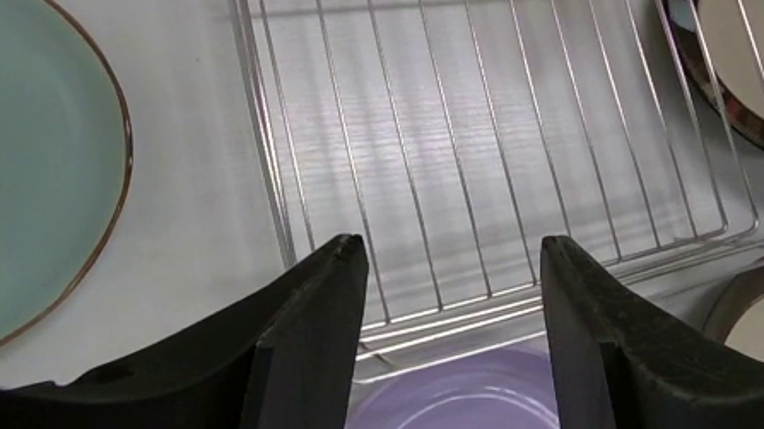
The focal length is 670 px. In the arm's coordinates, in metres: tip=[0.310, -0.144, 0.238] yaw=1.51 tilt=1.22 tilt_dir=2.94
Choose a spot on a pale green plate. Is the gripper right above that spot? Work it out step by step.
Pale green plate: at (29, 151)
Where the gripper would land: (310, 323)
Gap right in the image ≈ -0.138 m
Gap up in the image ≈ 0.075 m
Image right, in the arm's axes = (cos(yaw), sin(yaw)) = (cos(1.51), sin(1.51)) = (0.061, 0.998)
Image up, in the arm's axes = (-sin(yaw), cos(yaw)) = (-0.998, 0.061)
Move = gap right × image right + gap up × image up = -0.138 × (0.061, 0.998) + 0.075 × (-0.998, 0.061) = (-0.083, -0.133) m
New position = tip + move = (0.310, -0.144) + (-0.083, -0.133) = (0.227, -0.277) m
Distance to move = √((-0.083)² + (-0.133)²) = 0.157 m
Lined up (within 0.02 m)? 0.157 ≥ 0.02, so no
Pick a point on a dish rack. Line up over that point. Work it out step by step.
Dish rack: at (469, 96)
Where the gripper would land: (310, 323)
Gap right in the image ≈ 0.087 m
Gap up in the image ≈ 0.140 m
Image right, in the arm's axes = (cos(yaw), sin(yaw)) = (cos(1.51), sin(1.51)) = (0.061, 0.998)
Image up, in the arm's axes = (-sin(yaw), cos(yaw)) = (-0.998, 0.061)
Move = gap right × image right + gap up × image up = 0.087 × (0.061, 0.998) + 0.140 × (-0.998, 0.061) = (-0.134, 0.095) m
New position = tip + move = (0.310, -0.144) + (-0.134, 0.095) = (0.176, -0.049) m
Distance to move = √((-0.134)² + 0.095²) = 0.164 m
Lined up to begin with (within 0.02 m)? 0.164 ≥ 0.02, so no
